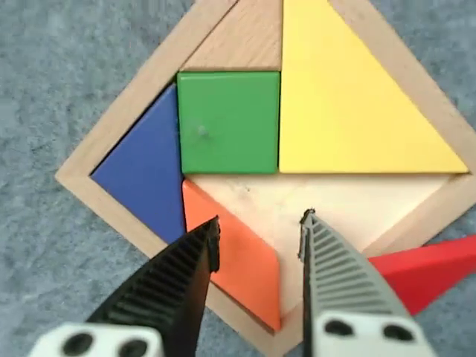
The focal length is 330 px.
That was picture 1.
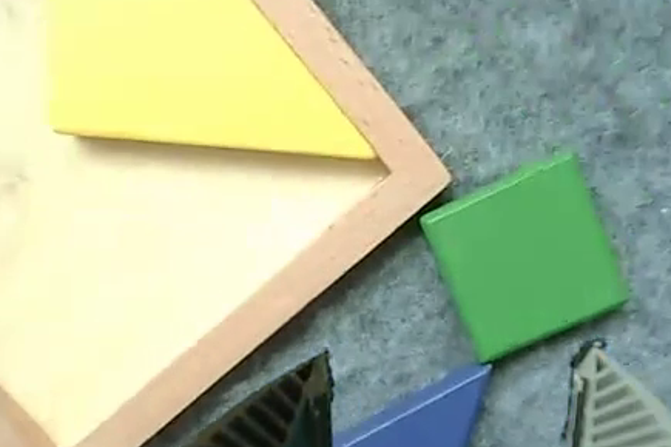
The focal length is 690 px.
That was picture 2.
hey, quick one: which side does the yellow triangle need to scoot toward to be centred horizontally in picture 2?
Right
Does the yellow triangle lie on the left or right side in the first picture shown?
Right
